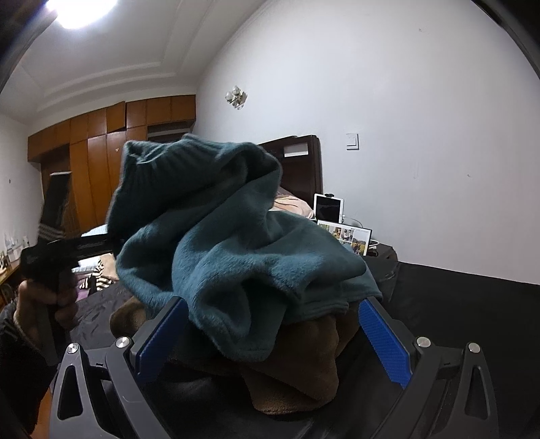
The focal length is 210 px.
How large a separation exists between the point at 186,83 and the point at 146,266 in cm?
394.0

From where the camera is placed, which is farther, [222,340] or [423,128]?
[423,128]

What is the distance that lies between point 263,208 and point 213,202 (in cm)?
5.2

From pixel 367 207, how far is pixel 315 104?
71.1 centimetres

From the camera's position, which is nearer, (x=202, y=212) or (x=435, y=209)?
(x=202, y=212)

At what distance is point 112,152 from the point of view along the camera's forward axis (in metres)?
2.337

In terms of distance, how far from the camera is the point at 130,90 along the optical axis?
2.185 meters

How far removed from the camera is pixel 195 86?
2.842 metres

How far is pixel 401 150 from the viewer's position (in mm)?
768

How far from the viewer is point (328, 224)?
92.8 cm

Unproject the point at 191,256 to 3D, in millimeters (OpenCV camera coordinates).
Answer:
(-66, 16, 159)

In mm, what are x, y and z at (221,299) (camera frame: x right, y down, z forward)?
(-36, 43, 137)

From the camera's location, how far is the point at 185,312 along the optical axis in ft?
0.338

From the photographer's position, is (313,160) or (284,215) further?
(313,160)

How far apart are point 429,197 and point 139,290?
3.305ft

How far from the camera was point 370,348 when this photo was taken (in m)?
0.223

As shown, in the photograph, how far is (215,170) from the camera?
0.193 meters

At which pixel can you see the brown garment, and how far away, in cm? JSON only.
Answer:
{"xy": [297, 365], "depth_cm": 17.5}
